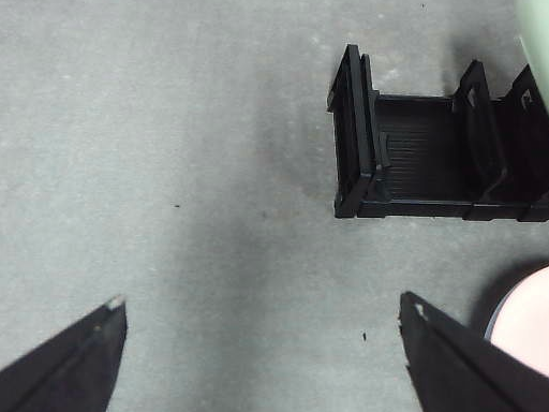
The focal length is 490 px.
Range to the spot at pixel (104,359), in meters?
Looks like 0.108 m.
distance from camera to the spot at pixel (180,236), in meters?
Depth: 0.394 m.
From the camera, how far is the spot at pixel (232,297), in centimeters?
Around 37.9 cm.
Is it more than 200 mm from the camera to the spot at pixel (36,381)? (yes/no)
No.
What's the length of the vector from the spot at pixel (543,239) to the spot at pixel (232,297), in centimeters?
roughly 27.1 cm
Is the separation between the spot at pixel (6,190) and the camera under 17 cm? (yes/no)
No.
